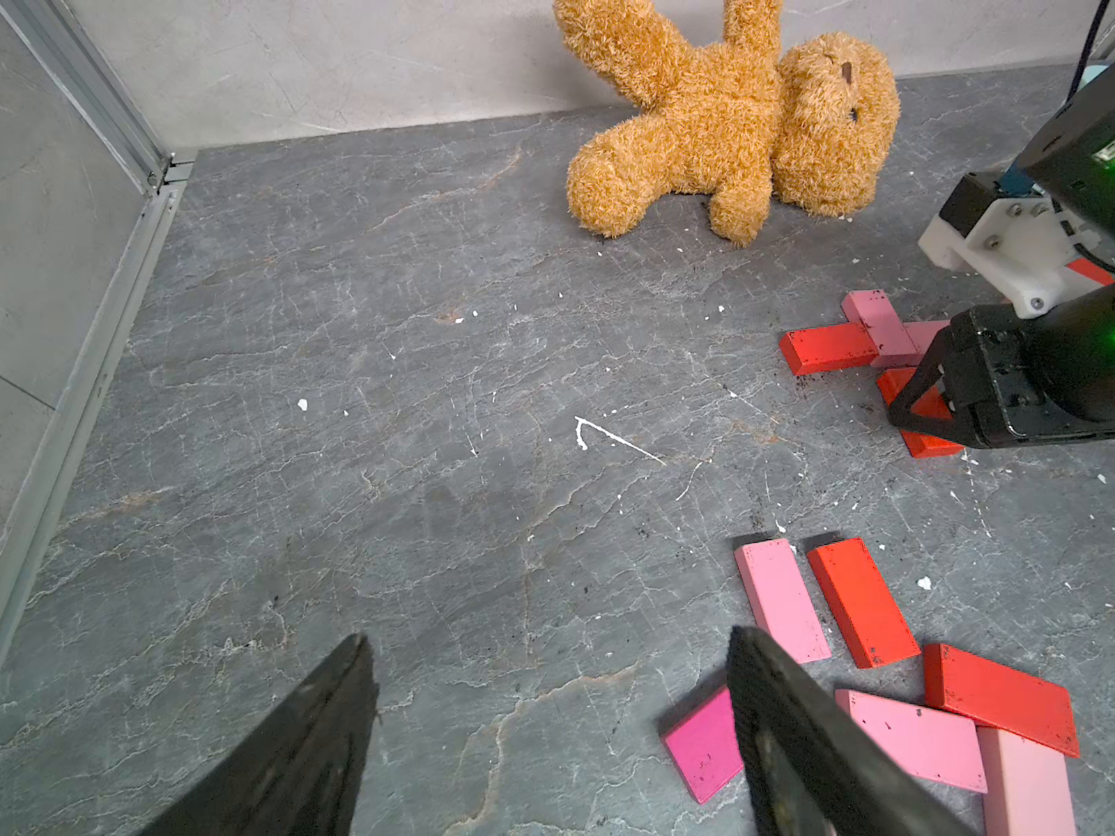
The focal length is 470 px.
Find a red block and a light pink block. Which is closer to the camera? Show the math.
Red block: at (980, 689), depth ≈ 24.0 cm
Light pink block: at (771, 576), depth ≈ 26.5 cm
Depths: 24.0 < 26.5
Closer: red block
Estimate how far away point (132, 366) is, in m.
0.358
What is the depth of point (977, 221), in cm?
26.5
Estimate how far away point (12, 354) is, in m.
0.366
